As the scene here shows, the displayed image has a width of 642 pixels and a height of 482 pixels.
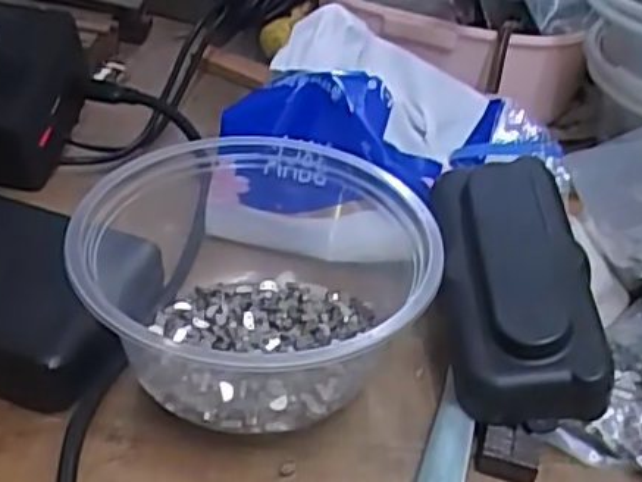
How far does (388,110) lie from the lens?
324 mm

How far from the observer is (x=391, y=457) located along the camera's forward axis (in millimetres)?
264

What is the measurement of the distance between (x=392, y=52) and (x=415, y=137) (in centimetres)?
4.1

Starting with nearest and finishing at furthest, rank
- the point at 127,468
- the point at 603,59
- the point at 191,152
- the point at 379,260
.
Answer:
the point at 127,468 → the point at 191,152 → the point at 379,260 → the point at 603,59

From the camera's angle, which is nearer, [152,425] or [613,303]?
[152,425]

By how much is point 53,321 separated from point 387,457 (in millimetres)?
115

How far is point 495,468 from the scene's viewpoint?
25.8cm

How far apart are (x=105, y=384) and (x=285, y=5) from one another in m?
0.26

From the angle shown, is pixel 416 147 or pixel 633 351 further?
pixel 416 147

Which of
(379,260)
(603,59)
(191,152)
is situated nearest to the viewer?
(191,152)

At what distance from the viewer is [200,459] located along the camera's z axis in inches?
10.18

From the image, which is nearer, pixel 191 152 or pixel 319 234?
pixel 191 152

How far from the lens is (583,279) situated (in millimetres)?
275

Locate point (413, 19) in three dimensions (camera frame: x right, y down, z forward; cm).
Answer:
(4.4, -10.4, 38.7)

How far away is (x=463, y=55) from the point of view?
388 mm

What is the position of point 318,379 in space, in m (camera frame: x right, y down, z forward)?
(-0.001, 0.044, 0.259)

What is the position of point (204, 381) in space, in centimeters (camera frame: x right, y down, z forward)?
(-3.7, 4.4, 25.9)

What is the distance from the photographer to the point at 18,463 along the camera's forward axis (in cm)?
25.3

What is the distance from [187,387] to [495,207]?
0.409 ft

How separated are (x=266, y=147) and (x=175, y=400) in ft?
0.33

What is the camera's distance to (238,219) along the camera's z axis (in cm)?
33.4

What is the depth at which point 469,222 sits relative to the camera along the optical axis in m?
0.29

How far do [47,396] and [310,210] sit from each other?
0.407 feet
